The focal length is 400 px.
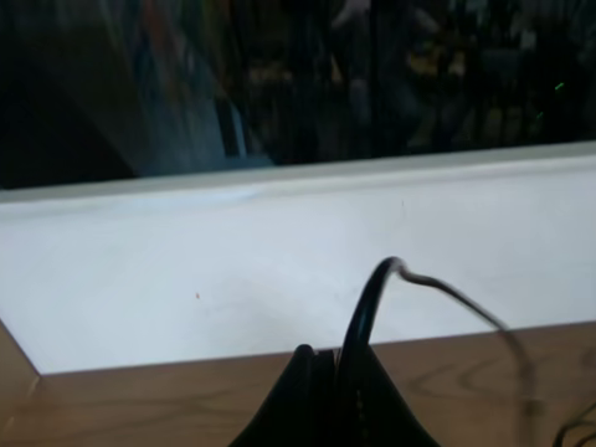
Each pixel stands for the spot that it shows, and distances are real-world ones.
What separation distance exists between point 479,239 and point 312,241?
28.7 cm

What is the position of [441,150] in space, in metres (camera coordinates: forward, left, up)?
(0.641, -0.235, 0.119)

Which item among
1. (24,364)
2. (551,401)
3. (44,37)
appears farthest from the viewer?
(24,364)

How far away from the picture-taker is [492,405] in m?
0.660

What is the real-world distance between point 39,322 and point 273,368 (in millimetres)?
435

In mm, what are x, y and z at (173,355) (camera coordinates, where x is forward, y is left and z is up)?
(822, 245, -262)

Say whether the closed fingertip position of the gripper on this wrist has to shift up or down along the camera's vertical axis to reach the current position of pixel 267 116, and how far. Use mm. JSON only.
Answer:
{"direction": "up", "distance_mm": 195}

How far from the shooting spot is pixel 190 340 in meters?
0.798

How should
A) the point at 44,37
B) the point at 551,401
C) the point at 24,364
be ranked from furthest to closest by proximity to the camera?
1. the point at 24,364
2. the point at 551,401
3. the point at 44,37

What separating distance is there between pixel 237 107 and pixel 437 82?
0.299 m

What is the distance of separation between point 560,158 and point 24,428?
101.6 cm

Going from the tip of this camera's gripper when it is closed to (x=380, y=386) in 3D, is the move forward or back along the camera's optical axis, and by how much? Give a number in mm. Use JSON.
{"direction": "back", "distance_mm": 25}

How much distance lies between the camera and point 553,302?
74.5 centimetres

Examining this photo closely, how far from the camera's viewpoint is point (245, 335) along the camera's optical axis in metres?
0.790

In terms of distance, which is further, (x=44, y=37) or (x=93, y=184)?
(x=93, y=184)

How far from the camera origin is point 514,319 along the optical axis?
769 millimetres

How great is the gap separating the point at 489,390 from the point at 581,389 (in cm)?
15.9

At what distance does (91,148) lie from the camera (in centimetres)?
64.1

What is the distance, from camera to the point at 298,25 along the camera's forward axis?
1.794ft

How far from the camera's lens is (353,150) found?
25.23 inches

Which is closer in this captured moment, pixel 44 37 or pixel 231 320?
pixel 44 37

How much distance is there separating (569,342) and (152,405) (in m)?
0.803

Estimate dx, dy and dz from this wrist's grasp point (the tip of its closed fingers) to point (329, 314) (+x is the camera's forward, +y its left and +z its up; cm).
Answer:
(66.6, -5.3, -13.9)

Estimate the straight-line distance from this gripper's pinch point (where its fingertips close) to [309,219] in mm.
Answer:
554

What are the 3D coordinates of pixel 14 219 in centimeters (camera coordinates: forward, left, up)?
(65.6, 43.4, 0.7)

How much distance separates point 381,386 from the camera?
2.74 inches

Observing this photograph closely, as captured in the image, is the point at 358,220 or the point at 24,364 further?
the point at 24,364
